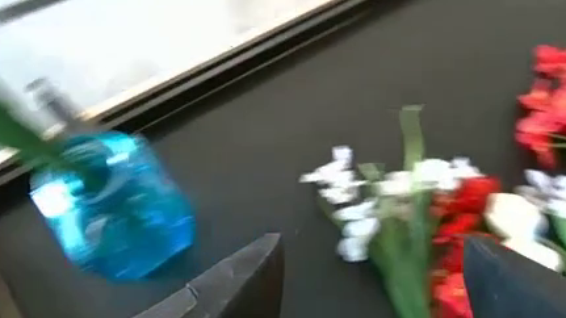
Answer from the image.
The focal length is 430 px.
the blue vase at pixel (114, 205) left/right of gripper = Left
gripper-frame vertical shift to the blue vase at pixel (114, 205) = Down 45 millimetres
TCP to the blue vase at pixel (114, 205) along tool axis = 140 millimetres
